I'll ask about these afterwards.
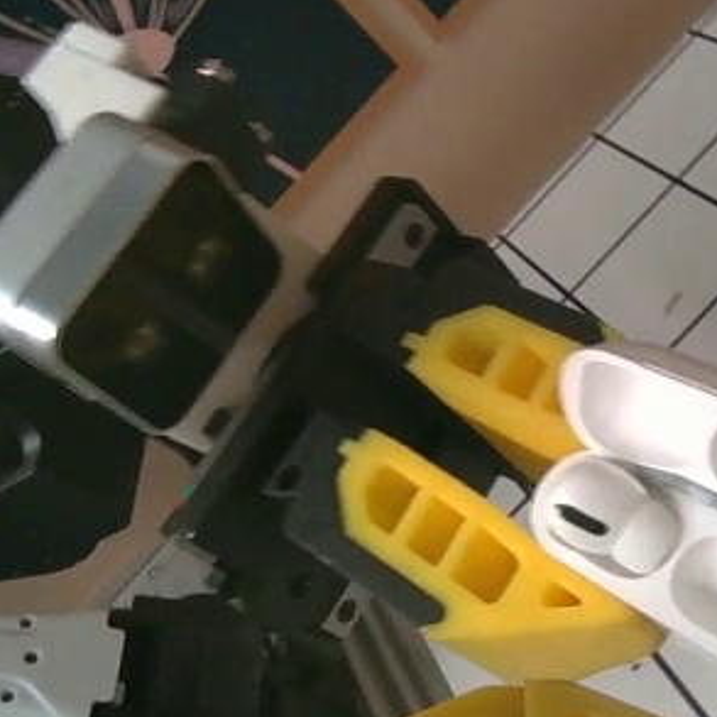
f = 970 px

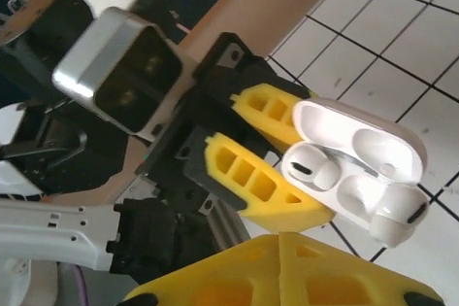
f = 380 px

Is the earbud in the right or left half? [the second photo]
Right.
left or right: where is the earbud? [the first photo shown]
Right.
